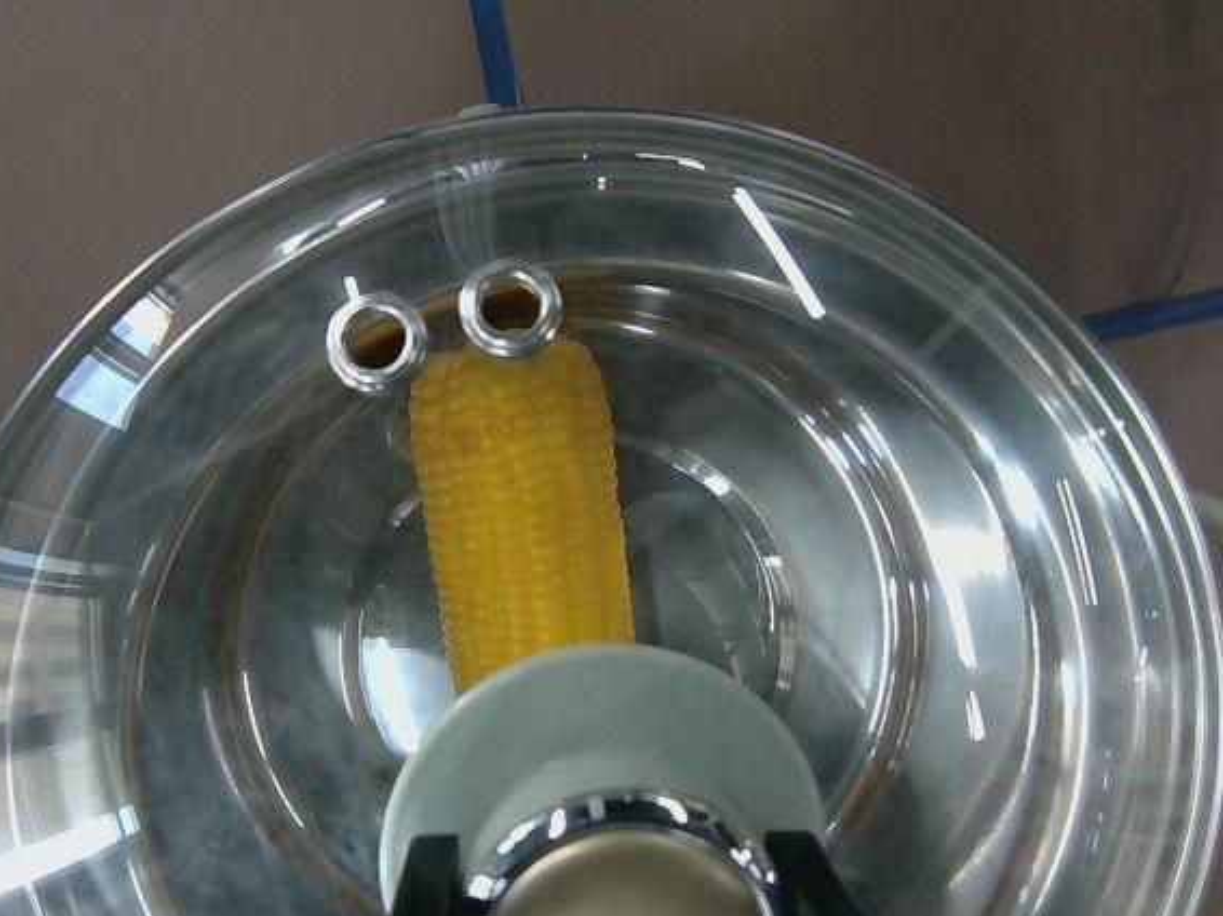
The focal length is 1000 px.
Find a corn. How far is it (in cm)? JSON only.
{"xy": [511, 433], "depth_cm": 23.4}
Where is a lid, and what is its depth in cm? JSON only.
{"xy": [908, 513], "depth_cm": 25.4}
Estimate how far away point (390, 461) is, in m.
0.256
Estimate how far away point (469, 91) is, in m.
0.311
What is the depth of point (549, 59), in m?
0.311
